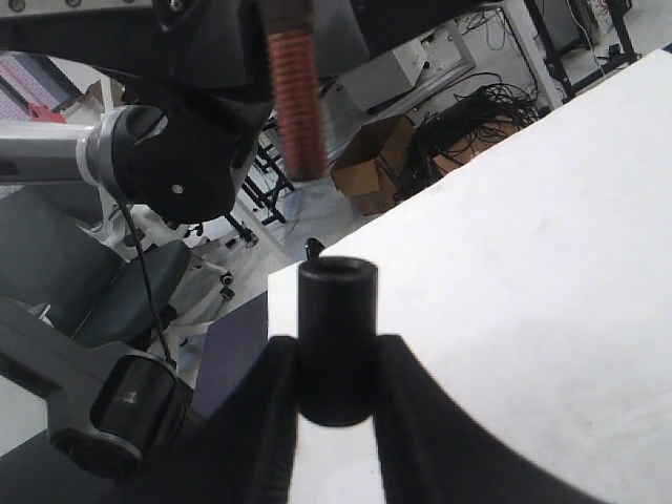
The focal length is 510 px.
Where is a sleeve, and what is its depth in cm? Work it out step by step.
Position in the image: (337, 298)
Endpoints: (337, 256), (337, 426)
Size in the image = 426 − 256 = 170 px
Actual size ≈ 3.6 cm
Depth = focal length × actual size / size in the image = 510 × 3.6 / 170 = 10.8 cm
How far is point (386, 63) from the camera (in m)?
3.049
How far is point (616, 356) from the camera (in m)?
0.380
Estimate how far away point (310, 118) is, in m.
0.091
